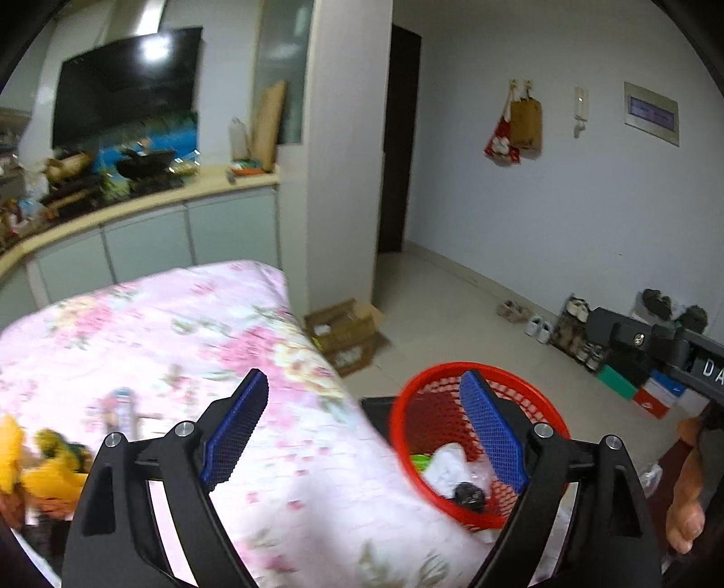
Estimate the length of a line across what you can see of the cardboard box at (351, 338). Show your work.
Actual size ≈ 29.1 cm
Endpoints: (337, 304), (363, 367)
Size in pixels = √((363 − 337)² + (367 − 304)²) = 68 px
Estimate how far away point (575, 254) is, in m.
1.32
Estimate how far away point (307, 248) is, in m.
0.96
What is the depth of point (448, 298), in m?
1.79
